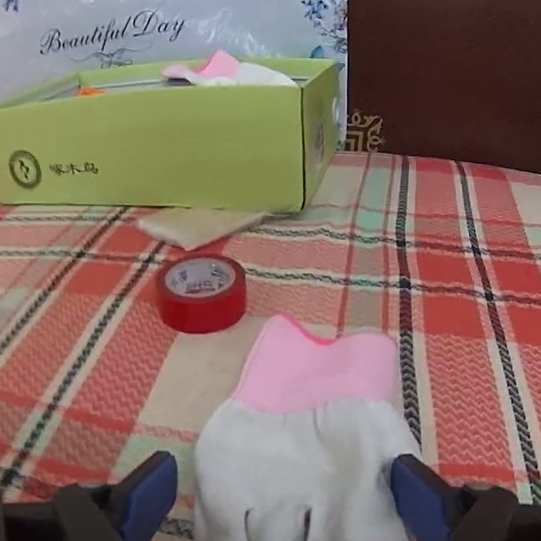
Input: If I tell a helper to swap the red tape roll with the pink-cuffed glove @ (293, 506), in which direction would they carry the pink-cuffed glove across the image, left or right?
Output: left
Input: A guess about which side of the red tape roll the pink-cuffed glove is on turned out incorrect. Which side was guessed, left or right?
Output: left
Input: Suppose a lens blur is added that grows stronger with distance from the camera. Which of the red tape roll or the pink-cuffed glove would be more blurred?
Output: the red tape roll
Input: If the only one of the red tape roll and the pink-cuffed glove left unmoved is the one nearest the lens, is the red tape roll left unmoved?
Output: no
